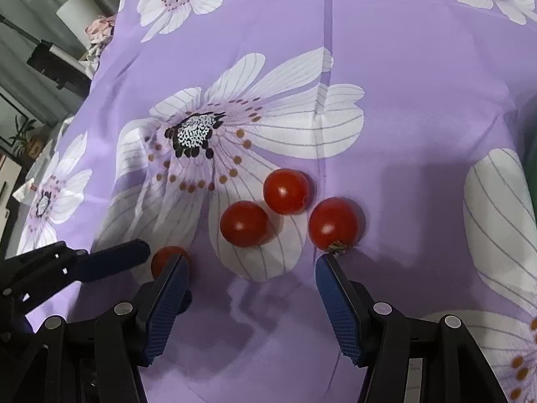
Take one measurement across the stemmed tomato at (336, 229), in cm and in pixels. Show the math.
Physical size ≈ 2.6 cm
Opposite edges: (332, 197), (339, 247)
Size in pixels = √((339 - 332)² + (247 - 197)²) = 50 px
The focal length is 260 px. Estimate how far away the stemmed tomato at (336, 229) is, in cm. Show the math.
Distance = focal length · physical size / size in pixels = 260 · 2.6 / 50 = 13.5 cm
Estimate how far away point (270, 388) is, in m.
0.111
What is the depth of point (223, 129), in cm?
17.6
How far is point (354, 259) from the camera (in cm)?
12.9
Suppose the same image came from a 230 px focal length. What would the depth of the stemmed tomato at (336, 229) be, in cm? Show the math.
Distance = focal length · physical size / size in pixels = 230 · 2.6 / 50 = 12.0 cm
